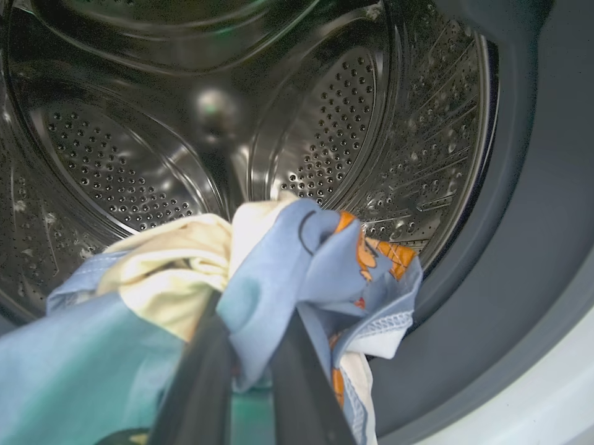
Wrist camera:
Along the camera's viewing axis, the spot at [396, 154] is 425 mm out.
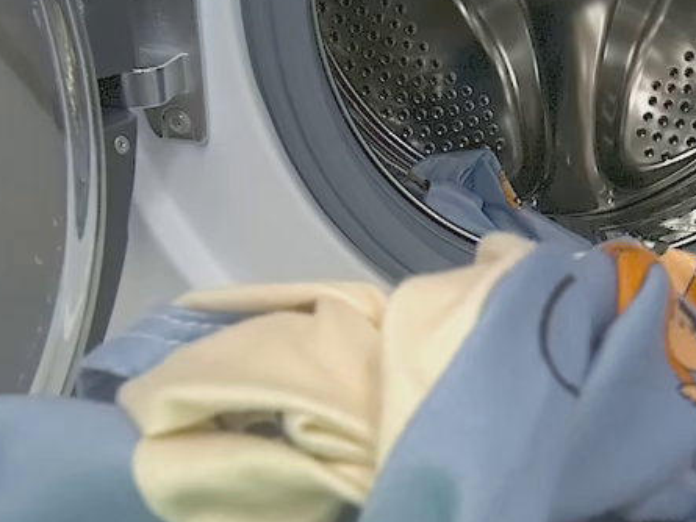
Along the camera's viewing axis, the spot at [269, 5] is 341 mm out.
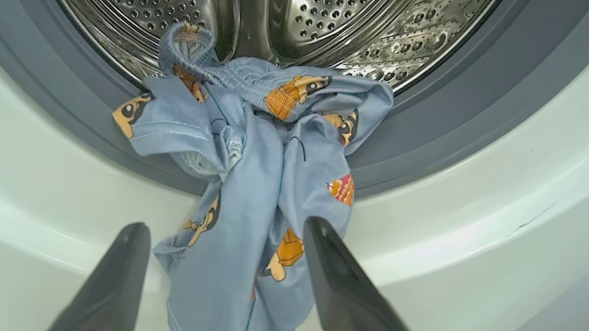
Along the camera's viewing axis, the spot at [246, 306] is 203 mm out.
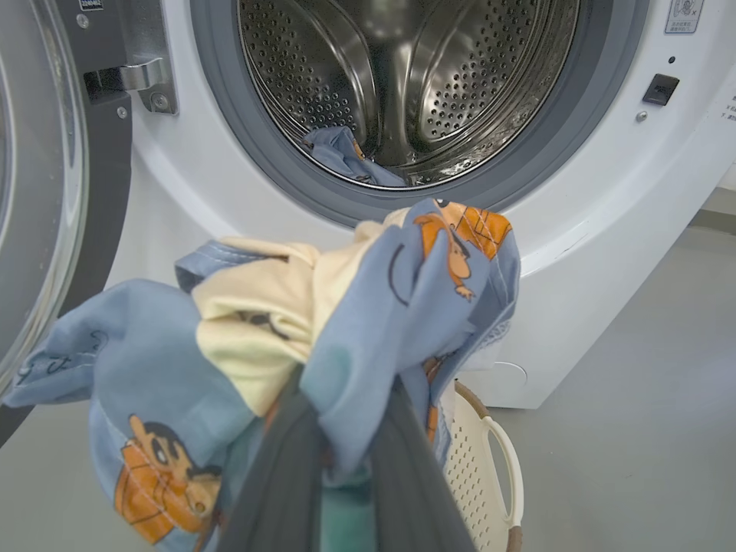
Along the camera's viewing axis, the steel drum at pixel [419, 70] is 596 mm out.
